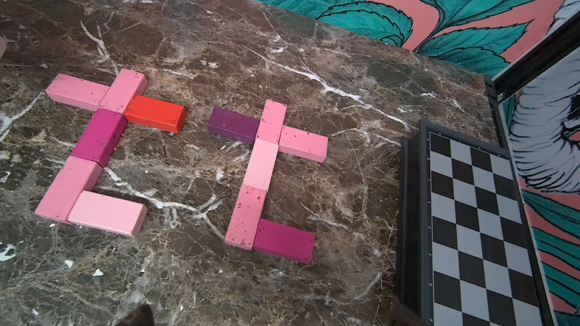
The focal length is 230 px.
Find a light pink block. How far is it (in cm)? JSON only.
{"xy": [102, 212], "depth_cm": 22.3}
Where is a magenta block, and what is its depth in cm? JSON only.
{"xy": [96, 146], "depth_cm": 24.6}
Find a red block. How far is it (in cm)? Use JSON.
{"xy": [153, 113], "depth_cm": 27.3}
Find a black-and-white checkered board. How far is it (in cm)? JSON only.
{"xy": [488, 319], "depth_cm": 21.7}
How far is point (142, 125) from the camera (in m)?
0.28
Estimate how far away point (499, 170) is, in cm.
29.2
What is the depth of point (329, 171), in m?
0.30
